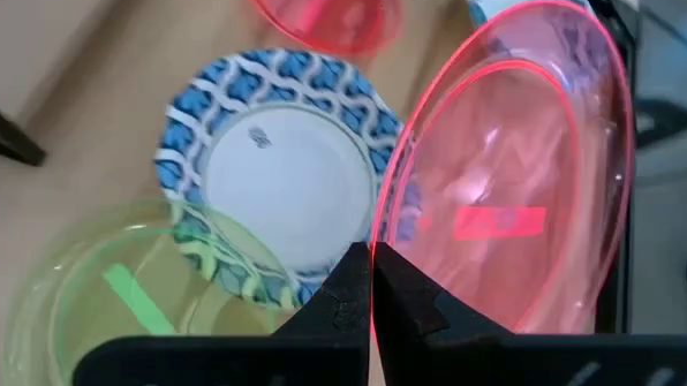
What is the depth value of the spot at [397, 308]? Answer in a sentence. The spot at [397, 308] lies at roughly 75 millimeters from the camera.
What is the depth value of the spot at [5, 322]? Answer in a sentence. The spot at [5, 322] lies at roughly 204 millimeters from the camera.
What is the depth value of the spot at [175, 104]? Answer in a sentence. The spot at [175, 104] lies at roughly 230 millimeters from the camera.
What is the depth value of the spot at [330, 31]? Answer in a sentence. The spot at [330, 31] lies at roughly 344 millimeters from the camera.
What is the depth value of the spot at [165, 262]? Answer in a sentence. The spot at [165, 262] lies at roughly 241 millimeters from the camera.
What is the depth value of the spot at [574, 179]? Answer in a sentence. The spot at [574, 179] lies at roughly 157 millimeters from the camera.
